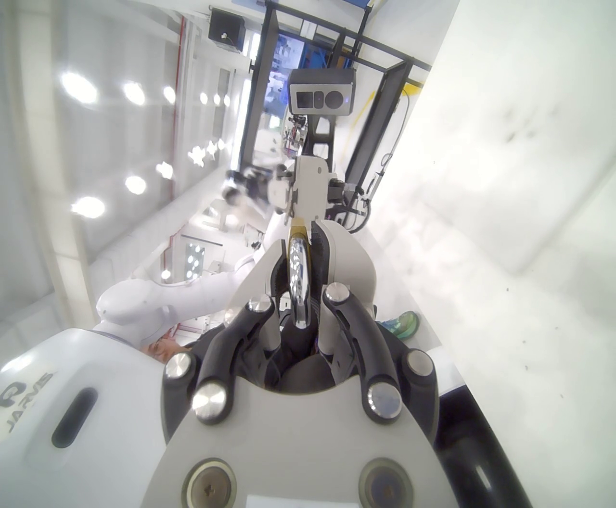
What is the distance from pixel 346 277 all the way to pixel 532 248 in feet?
0.69

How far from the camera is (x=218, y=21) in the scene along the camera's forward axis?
9.187 feet

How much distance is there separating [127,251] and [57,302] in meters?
1.43

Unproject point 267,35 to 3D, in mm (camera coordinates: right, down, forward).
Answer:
(-153, -853, 894)

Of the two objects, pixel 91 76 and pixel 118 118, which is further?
pixel 118 118

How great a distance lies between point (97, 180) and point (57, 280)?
1.89 meters

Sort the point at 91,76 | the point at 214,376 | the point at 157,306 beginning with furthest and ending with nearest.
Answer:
the point at 91,76, the point at 157,306, the point at 214,376

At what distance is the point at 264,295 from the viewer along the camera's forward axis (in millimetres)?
92

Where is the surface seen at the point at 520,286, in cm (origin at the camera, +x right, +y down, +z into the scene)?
(19.9, 3.8, 20.3)

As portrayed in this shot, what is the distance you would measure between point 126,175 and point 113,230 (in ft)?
3.72

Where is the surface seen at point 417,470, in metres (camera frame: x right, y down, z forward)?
(0.024, 0.049, 0.047)

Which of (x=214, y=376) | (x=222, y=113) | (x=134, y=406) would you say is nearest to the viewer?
(x=214, y=376)

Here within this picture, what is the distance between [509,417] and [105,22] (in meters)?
5.25

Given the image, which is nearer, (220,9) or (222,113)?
(220,9)

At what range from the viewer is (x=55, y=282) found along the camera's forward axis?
12.260 ft

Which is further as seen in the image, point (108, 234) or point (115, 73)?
point (108, 234)

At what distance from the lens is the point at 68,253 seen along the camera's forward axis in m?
3.71

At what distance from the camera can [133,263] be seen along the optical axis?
4614 millimetres

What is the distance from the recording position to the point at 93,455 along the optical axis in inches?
9.12

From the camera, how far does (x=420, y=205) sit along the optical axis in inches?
15.05

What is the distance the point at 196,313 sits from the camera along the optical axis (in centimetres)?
50.8

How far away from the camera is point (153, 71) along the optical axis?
3885mm

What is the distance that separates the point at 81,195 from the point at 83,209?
24.9 centimetres
